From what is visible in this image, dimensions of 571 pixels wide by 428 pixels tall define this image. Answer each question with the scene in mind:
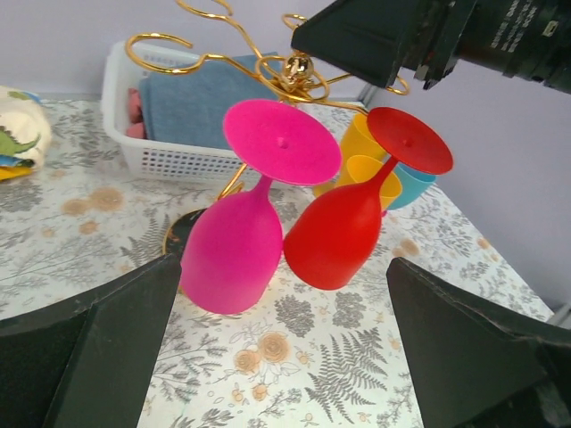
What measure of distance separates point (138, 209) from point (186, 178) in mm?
92

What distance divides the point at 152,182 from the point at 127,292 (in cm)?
47.9

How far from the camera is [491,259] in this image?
0.75 m

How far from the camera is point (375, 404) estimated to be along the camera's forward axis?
0.45 m

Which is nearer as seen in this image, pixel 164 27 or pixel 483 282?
pixel 164 27

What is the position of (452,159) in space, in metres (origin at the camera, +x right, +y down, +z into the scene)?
(0.124, -0.045, 0.260)

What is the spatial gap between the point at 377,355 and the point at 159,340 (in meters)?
0.43

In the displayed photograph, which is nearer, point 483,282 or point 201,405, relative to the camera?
point 201,405

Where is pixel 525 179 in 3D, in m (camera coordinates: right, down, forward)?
(0.527, -0.086, 0.759)

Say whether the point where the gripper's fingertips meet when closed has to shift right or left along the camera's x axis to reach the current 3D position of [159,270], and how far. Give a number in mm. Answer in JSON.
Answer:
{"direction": "left", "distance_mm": 43}

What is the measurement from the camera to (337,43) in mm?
218

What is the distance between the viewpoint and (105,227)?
18.37 inches

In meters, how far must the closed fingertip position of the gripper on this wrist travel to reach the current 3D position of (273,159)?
0.07

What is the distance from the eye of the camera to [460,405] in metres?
0.09

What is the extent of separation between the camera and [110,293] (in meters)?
0.10

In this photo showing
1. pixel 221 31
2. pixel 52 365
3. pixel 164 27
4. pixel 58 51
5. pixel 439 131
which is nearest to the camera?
pixel 52 365

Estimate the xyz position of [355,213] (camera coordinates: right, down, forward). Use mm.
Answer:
(59, -4, 304)

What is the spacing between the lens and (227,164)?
52.6 centimetres

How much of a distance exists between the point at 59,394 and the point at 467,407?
93 millimetres

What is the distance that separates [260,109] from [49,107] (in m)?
0.52

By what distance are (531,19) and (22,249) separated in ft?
1.72

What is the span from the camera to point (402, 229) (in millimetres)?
703

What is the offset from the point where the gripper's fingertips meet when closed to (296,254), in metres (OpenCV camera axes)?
(0.013, 0.018, 0.200)

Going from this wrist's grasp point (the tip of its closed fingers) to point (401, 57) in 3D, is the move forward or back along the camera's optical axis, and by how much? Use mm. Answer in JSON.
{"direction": "forward", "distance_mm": 54}

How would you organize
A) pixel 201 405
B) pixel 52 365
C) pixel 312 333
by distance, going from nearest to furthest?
pixel 52 365 < pixel 201 405 < pixel 312 333

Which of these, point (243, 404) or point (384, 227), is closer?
point (243, 404)

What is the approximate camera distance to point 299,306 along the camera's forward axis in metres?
0.50
